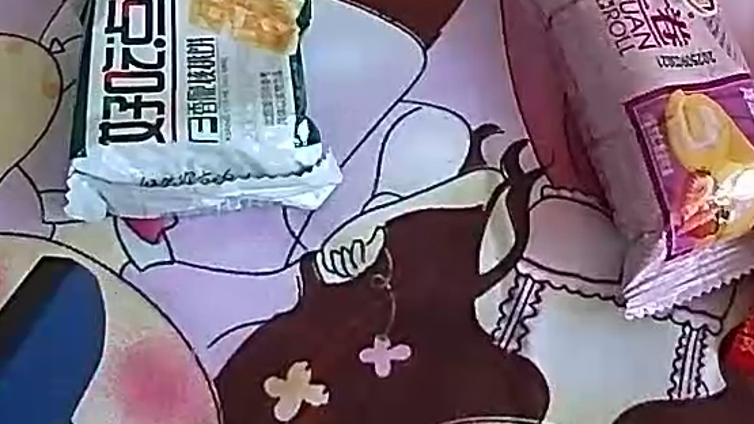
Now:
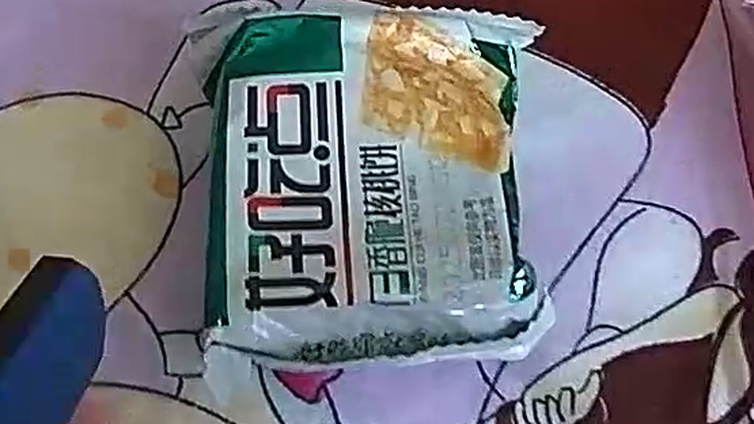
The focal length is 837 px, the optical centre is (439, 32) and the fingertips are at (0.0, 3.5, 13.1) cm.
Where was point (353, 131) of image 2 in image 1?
[183, 28]
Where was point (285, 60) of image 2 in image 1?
out of view
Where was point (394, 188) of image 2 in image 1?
[210, 65]
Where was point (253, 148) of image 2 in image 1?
[110, 41]
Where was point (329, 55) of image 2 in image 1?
out of view
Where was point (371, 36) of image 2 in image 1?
out of view
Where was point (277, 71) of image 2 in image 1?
out of view
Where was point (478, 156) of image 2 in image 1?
[273, 44]
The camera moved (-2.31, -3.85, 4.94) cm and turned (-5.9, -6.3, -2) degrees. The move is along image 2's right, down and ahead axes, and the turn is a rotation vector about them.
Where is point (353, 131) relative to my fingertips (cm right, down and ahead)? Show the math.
Match in image 1: (183, 28)
Lens distortion: small
Corrected for the turn = (183, 28) rotated by (5.9, 6.3, 2) degrees = (281, -65)
Disparity in y = -65 - 131 = -196 px
Pixels from centre = -65 - 32 = -97 px
Depth = (focal length · move down - pixels from centre · move ahead) / disparity = (837 · (-3.85) - (-97) · 4.94) / (-196) = (-3222.45 - (-479.18)) / (-196) = -2743.27 / (-196) = 14.0 cm
Right of the camera = (x - centre x) · depth / focal length = (353 - 439) · 14.0 / 837 = -1.4 cm
Down from the camera = (y - centre y) · depth / focal length = (131 - 32) · 14.0 / 837 = 1.7 cm
From the fingertips = (right, down, depth) - fingertips = (-1.4, 1.7, 14.0) - (0.0, 3.5, 13.1) = (-1.4, -1.8, 0.9) cm
Between the fingers? maybe
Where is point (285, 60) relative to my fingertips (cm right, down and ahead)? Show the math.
Match in image 1: out of view, so can't triangulate
Depth by eye ≈ 14.4 cm
Right of the camera = (x - centre x) · depth / focal length = (285 - 439) · 14.4 / 837 = -2.6 cm
Down from the camera = (y - centre y) · depth / focal length = (60 - 32) · 14.4 / 837 = 0.5 cm
From the fingertips = (right, down, depth) - fingertips = (-2.6, 0.5, 14.4) - (0.0, 3.5, 13.1) = (-2.6, -3.0, 1.3) cm
Between the fingers? no
